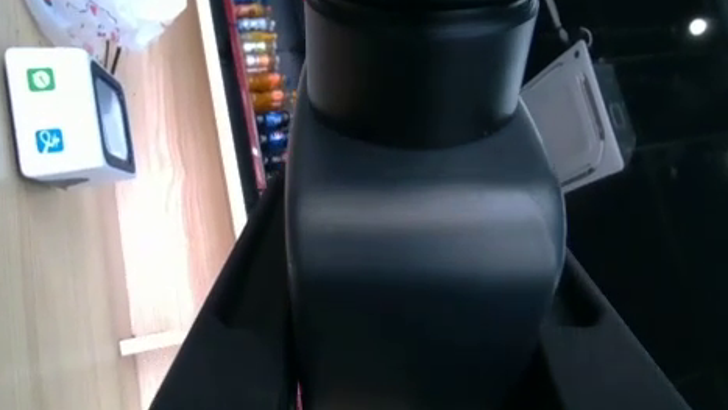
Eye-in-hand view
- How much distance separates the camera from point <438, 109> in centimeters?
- 6.8 centimeters.
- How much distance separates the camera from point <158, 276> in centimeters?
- 71.8 centimeters.
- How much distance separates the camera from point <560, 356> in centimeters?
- 7.6 centimeters.
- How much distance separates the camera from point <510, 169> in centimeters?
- 7.1 centimeters.
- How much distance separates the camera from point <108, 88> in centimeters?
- 42.1 centimeters.
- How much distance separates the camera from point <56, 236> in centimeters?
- 41.5 centimeters.
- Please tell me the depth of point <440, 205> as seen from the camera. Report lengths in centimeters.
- 6.8 centimeters.
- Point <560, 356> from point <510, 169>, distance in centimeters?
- 2.9 centimeters.
